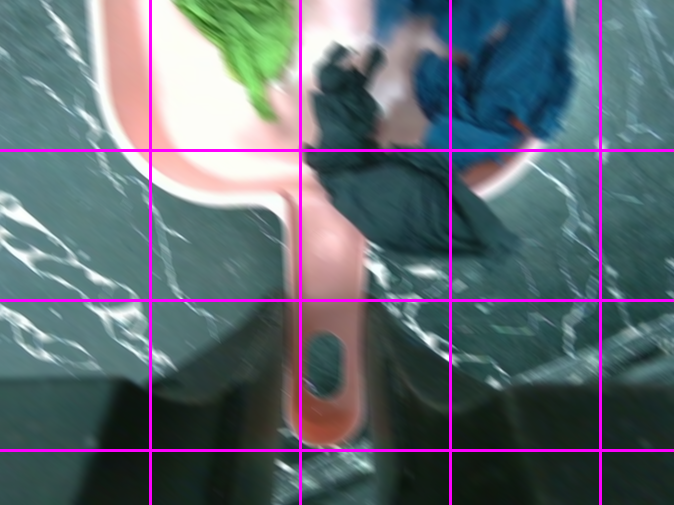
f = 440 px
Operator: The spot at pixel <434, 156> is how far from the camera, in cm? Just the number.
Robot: 11.6
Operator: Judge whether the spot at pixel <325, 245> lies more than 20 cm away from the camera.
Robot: No
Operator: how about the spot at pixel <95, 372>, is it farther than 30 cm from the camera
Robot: No
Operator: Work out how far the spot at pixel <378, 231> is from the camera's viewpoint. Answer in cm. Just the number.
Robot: 12.2
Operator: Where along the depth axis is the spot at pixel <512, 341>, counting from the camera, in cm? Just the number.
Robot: 20.6
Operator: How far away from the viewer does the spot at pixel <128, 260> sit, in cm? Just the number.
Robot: 19.7
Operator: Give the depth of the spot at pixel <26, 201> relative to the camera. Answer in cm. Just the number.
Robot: 18.7
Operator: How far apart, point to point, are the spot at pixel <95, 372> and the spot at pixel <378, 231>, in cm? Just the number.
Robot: 18.7
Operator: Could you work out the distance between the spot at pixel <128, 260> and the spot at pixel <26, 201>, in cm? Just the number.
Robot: 5.0
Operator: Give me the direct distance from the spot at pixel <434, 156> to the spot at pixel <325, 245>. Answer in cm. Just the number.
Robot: 4.2
